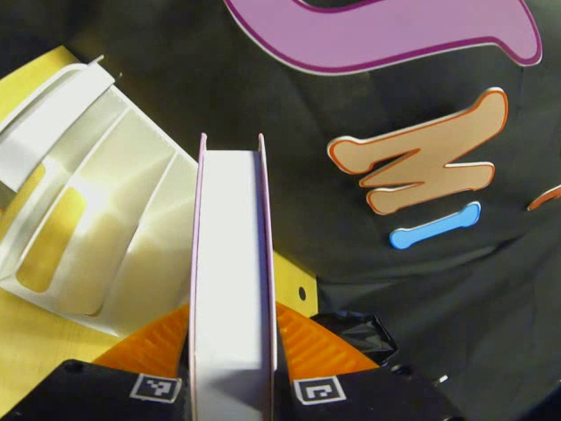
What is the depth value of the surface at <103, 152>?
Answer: about 29.9cm
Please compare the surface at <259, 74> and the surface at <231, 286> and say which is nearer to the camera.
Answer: the surface at <231, 286>
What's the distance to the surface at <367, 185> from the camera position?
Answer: about 53.4cm
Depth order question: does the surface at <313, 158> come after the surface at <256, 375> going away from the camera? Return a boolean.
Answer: true
